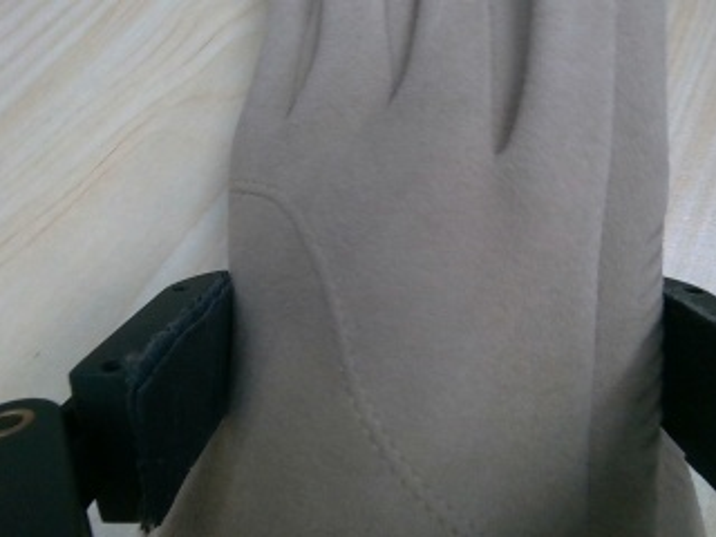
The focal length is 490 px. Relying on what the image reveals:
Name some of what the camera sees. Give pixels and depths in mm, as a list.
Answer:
- beige glove (448,224): 87 mm

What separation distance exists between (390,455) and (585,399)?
1.29 inches

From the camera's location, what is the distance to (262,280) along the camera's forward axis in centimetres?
9.1

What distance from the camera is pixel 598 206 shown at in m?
0.087

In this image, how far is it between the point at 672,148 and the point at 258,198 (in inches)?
4.24

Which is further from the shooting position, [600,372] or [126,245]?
[126,245]

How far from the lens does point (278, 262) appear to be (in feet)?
0.298

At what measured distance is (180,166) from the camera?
0.124 metres

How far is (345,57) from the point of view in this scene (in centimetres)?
10.9

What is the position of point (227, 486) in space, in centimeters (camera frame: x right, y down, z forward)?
(-2.2, 3.7, 8.3)

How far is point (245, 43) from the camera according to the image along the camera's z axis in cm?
13.7

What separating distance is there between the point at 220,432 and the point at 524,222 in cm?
6.6

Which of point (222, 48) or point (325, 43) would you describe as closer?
point (325, 43)

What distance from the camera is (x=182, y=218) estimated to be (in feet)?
0.390

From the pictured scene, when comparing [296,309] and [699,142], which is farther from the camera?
[699,142]

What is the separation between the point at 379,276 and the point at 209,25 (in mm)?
100

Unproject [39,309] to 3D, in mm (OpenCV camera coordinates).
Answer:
(-71, 9, 112)

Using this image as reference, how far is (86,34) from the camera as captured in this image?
0.453ft
